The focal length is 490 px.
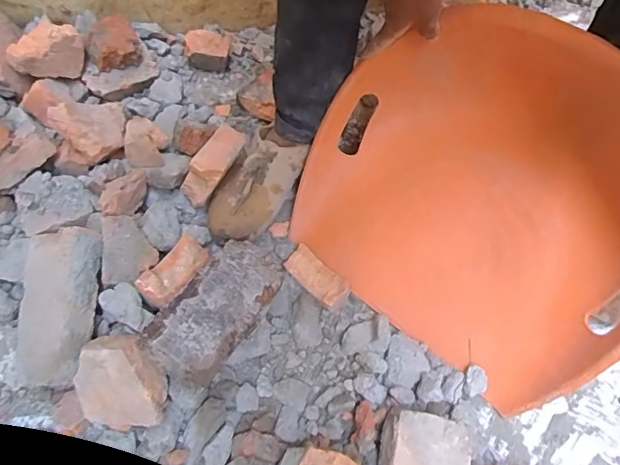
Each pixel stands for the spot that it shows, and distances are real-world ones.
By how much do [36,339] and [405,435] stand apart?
428 millimetres

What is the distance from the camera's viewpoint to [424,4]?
1.665 ft

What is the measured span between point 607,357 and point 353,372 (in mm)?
282

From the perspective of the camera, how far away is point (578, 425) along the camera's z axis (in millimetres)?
611

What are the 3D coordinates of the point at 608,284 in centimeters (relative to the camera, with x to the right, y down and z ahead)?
(34.2, 6.0, 56.1)

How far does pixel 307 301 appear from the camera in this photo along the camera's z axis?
2.103 feet

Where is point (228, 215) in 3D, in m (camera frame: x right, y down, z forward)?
(-0.111, -0.023, 0.666)

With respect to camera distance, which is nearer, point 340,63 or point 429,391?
point 429,391

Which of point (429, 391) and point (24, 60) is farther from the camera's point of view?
point (24, 60)

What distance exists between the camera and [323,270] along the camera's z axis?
2.153 feet

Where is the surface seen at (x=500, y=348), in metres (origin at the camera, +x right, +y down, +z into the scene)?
(0.236, 0.144, 0.606)

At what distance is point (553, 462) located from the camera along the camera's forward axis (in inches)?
23.10

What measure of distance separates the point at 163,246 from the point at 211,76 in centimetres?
37.2

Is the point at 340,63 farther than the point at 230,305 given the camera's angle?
Yes

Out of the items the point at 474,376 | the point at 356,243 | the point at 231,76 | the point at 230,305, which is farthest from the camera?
the point at 231,76

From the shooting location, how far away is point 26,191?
2.186ft

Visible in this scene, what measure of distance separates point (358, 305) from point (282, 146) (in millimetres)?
247

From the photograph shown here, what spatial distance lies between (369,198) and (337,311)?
0.160 metres

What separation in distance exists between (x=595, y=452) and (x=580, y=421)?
0.038 metres

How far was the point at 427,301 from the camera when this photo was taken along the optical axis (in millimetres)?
646

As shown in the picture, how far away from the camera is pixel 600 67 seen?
19.81 inches

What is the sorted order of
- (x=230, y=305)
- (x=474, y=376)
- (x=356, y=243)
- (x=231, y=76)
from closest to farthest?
1. (x=230, y=305)
2. (x=474, y=376)
3. (x=356, y=243)
4. (x=231, y=76)

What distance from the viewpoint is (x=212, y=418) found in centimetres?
54.4
